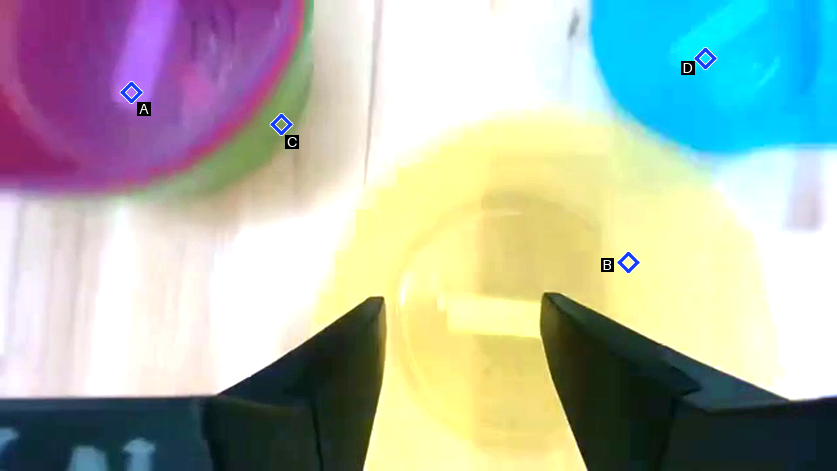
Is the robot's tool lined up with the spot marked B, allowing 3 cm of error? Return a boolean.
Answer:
false
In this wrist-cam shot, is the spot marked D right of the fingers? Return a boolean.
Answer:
true
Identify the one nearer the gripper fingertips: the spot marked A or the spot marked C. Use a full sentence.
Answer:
Considering the spot marked A and the spot marked C, the one nearest the gripper tips turns out to be the spot marked C.
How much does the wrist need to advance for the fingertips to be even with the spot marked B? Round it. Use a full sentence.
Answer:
In the pointing direction, the distance still to close between the jaws and the spot marked B is 5 cm.
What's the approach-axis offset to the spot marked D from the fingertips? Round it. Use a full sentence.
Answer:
Ignoring sideways offset, the spot marked D is ahead of the fingertips along the tool axis by 8 cm.
